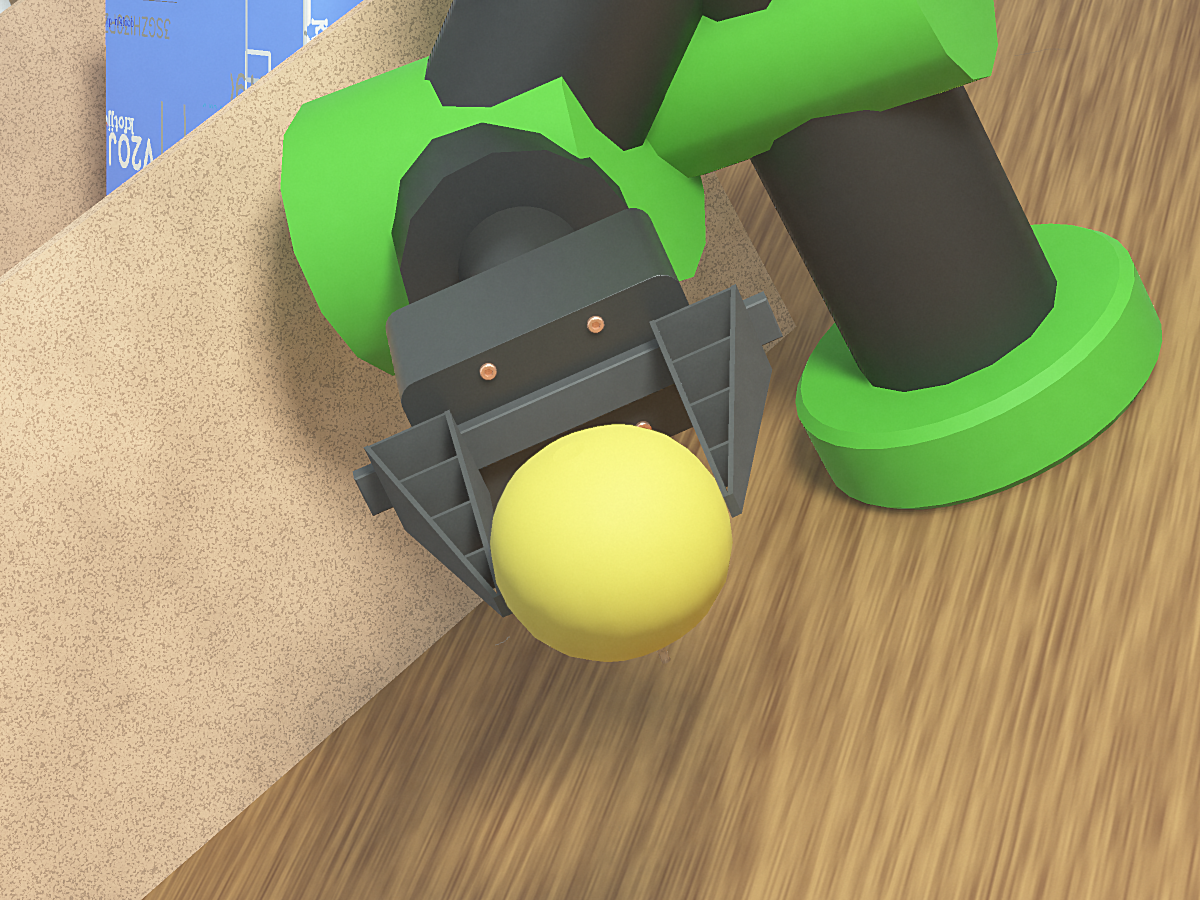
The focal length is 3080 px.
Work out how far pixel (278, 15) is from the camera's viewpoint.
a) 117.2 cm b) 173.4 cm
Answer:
a)
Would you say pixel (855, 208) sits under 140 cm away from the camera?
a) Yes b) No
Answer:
a)
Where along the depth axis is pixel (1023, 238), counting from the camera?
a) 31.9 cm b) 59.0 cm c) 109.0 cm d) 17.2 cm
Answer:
c)
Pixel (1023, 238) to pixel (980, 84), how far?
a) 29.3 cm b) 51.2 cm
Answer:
a)
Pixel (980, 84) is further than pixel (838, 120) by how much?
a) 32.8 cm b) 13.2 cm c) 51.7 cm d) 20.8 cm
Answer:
a)
